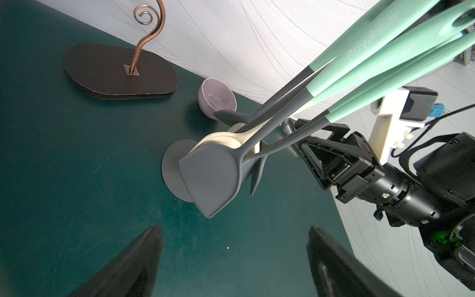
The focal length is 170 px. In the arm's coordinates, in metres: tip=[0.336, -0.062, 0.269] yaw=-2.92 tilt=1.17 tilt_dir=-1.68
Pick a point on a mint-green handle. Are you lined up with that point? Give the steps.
Mint-green handle: at (403, 12)
Where the gripper would land if lowered straight down: (137, 253)
Gap right in the image ≈ 0.037 m
Gap up in the image ≈ 0.099 m
Image right, in the arm's axes = (cos(yaw), sin(yaw)) = (cos(-2.92), sin(-2.92)) = (-0.976, -0.220)
Image up, in the arm's axes = (-sin(yaw), cos(yaw)) = (0.220, -0.976)
Move = gap right × image right + gap up × image up = 0.037 × (-0.976, -0.220) + 0.099 × (0.220, -0.976) = (-0.014, -0.105) m
Goal = tip + move = (0.336, -0.062) + (-0.014, -0.105) = (0.322, -0.167) m
Length of the move = √((-0.014)² + (-0.105)²) = 0.106 m
Lined up (within 0.02 m)? 0.106 ≥ 0.02, so no
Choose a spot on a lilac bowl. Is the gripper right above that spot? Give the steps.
Lilac bowl: at (216, 98)
Where the gripper would land if lowered straight down: (137, 253)
Gap right in the image ≈ 0.100 m
Gap up in the image ≈ 0.365 m
Image right, in the arm's axes = (cos(yaw), sin(yaw)) = (cos(-2.92), sin(-2.92)) = (-0.976, -0.220)
Image up, in the arm's axes = (-sin(yaw), cos(yaw)) = (0.220, -0.976)
Move = gap right × image right + gap up × image up = 0.100 × (-0.976, -0.220) + 0.365 × (0.220, -0.976) = (-0.017, -0.378) m
Goal = tip + move = (0.336, -0.062) + (-0.017, -0.378) = (0.319, -0.440) m
Length of the move = √((-0.017)² + (-0.378)²) = 0.378 m
Lined up (within 0.02 m)? 0.378 ≥ 0.02, so no
